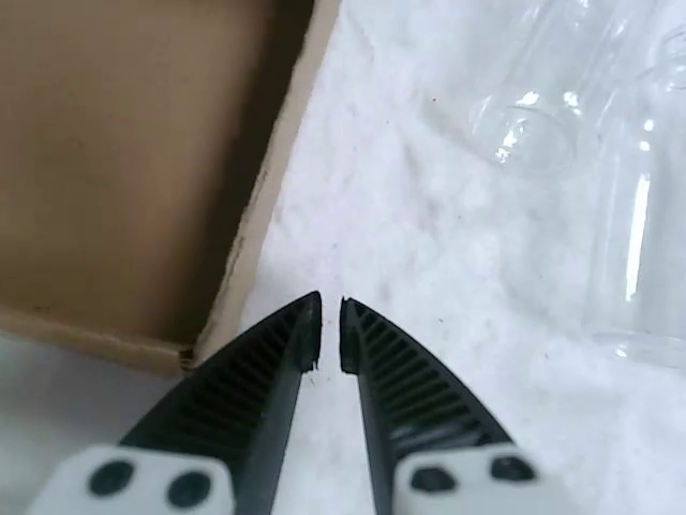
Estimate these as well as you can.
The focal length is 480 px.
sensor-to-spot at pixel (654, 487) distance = 15 cm.
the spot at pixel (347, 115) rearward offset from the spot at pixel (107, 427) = 3 cm.
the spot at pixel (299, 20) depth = 19 cm.
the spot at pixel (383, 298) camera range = 16 cm.
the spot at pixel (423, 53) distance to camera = 19 cm.
